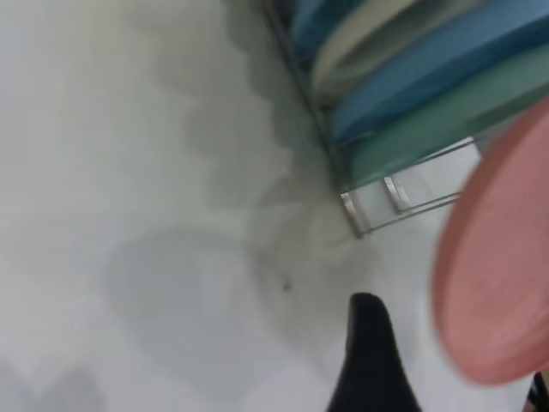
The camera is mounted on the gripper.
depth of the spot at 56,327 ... 236 millimeters
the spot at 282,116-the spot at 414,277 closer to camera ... the spot at 282,116
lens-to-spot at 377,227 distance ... 432 millimeters
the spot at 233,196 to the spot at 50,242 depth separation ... 86 millimeters
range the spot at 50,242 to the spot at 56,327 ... 38 millimeters
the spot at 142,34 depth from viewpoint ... 306 millimeters
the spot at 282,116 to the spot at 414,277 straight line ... 186 millimeters
